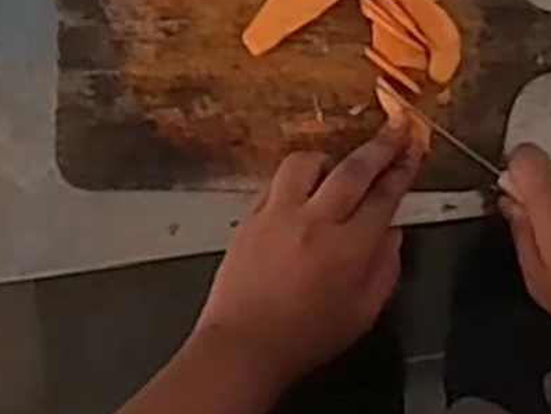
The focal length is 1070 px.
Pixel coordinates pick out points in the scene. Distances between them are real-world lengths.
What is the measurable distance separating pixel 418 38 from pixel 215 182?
0.463ft

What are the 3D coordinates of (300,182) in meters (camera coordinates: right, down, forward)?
(0.013, -0.013, 0.579)

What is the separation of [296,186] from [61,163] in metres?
0.144

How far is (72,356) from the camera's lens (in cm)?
128.7

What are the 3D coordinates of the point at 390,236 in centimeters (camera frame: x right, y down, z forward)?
(6.5, 1.7, 60.3)

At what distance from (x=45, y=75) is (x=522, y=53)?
0.277 meters

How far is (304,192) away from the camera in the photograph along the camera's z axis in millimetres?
571

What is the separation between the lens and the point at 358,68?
0.608 meters

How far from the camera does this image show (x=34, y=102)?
634 millimetres

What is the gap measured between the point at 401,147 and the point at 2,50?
0.242 meters

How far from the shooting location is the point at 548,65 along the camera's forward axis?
1.981 feet

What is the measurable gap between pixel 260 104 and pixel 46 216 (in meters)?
0.144

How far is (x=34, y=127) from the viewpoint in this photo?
24.94 inches

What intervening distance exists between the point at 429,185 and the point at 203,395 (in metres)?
0.190

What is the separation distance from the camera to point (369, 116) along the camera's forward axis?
60.8 cm

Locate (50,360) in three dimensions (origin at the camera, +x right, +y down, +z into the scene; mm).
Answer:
(-272, 185, 1315)

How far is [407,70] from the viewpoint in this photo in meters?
0.607

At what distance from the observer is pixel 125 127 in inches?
24.70
